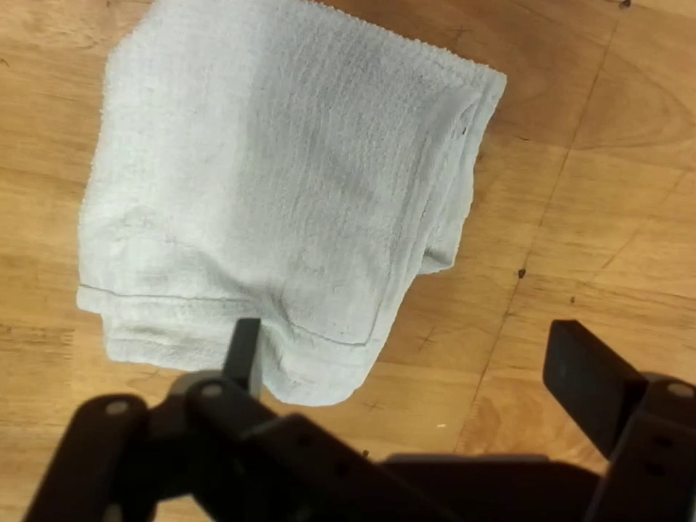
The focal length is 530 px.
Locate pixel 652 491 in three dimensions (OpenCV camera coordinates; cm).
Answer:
(4.5, 3.4, 8.3)

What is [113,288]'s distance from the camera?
0.914 ft

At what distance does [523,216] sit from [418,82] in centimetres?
10.4

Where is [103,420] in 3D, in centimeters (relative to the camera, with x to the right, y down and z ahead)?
(-4.7, 3.1, 9.9)

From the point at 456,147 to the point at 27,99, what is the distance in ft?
0.730

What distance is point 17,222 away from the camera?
275mm

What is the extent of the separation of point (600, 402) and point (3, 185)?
0.285 metres

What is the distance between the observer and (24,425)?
0.324m

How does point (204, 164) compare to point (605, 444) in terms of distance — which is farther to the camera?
point (204, 164)

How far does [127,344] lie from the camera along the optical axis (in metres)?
0.285

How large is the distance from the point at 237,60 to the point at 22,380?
0.232 meters

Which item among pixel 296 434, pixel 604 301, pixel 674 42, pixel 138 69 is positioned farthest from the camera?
pixel 604 301

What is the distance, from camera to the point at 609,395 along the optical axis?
13.3 centimetres

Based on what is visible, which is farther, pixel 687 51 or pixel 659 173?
pixel 659 173

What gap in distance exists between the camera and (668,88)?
307 mm

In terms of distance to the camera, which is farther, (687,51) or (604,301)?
(604,301)

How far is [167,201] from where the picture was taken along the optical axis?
27.2 centimetres

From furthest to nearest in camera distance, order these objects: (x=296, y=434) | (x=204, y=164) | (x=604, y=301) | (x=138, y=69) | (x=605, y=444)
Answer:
(x=604, y=301) → (x=204, y=164) → (x=138, y=69) → (x=605, y=444) → (x=296, y=434)

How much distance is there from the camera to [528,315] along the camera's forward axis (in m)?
0.352

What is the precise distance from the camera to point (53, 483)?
0.274 feet

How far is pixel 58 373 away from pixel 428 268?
0.234 meters

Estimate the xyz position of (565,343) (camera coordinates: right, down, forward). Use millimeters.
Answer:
(60, 23, 153)
